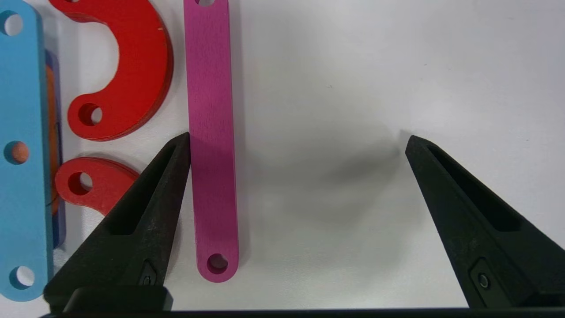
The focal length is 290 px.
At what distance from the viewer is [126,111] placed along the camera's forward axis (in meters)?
0.114

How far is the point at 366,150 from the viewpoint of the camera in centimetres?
12.4

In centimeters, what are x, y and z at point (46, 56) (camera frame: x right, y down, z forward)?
(-9.6, -4.1, 11.6)

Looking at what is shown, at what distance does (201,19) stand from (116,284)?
9.4 centimetres

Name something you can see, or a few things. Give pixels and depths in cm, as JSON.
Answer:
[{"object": "pink strip", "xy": [212, 132], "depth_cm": 11.0}, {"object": "blue strip", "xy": [22, 150], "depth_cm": 11.4}]

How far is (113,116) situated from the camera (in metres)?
0.114

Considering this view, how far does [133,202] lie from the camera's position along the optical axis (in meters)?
0.083

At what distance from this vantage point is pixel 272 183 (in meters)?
0.123

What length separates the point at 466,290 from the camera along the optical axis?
83 mm

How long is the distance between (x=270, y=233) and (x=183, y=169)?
0.047m

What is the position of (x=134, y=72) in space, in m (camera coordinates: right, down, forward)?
(-0.058, -0.034, 0.113)

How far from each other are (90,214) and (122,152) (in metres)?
0.030

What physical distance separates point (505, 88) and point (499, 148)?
27mm

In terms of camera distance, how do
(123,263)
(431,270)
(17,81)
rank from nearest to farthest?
1. (123,263)
2. (17,81)
3. (431,270)

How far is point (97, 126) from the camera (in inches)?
4.49

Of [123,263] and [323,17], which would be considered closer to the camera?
[123,263]

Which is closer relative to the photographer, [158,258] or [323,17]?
[158,258]

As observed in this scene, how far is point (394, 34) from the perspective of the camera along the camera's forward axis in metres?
0.123
